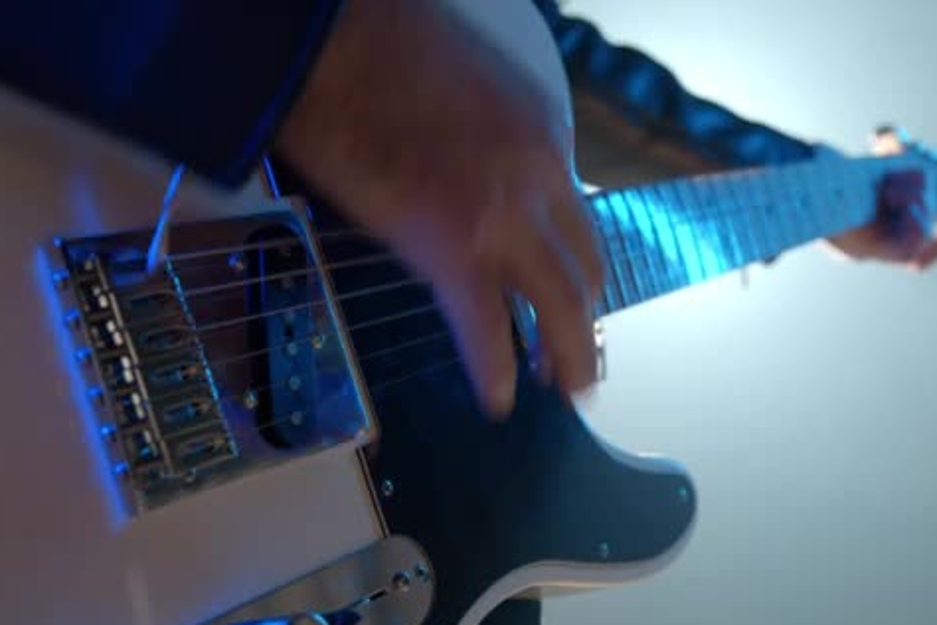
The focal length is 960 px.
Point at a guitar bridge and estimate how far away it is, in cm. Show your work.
Position in the image: (210, 355)
Opposite edges: (60, 279), (372, 426)
Size in pixels = sqrt((372 - 60)^2 + (426 - 279)^2) = 345 px
Real size: about 9.7 cm
Depth = focal length * real size / size in pixels = 960 * 9.7 / 345 = 27.0 cm
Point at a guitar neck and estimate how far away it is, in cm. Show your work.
Position in the image: (724, 222)
Opposite edges: (609, 254), (890, 163)
Size in pixels = sqrt((890 - 609)^2 + (254 - 163)^2) = 295 px
Real size: about 15.2 cm
Depth = focal length * real size / size in pixels = 960 * 15.2 / 295 = 49.5 cm
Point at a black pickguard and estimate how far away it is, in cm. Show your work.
Position in the image: (477, 455)
Opposite edges: (279, 175), (596, 562)
Size in pixels = sqrt((596 - 279)^2 + (562 - 175)^2) = 500 px
Real size: about 17.5 cm
Depth = focal length * real size / size in pixels = 960 * 17.5 / 500 = 33.6 cm
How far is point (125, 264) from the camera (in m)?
0.250
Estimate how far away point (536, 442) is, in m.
0.368
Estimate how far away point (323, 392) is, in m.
0.297
